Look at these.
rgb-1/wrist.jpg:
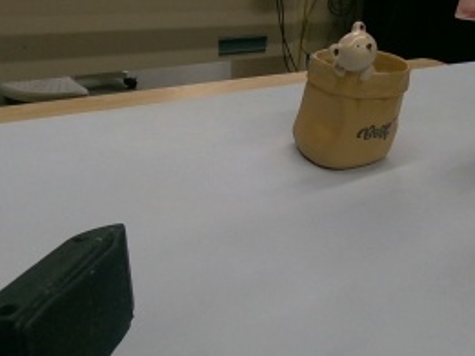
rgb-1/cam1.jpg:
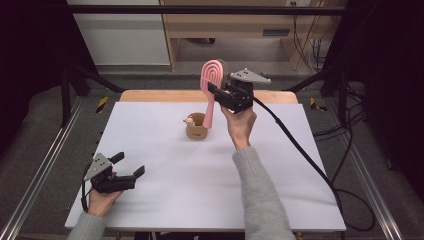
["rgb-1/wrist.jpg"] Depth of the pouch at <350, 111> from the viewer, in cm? 28.9
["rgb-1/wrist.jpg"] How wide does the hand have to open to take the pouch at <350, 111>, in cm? 7.4
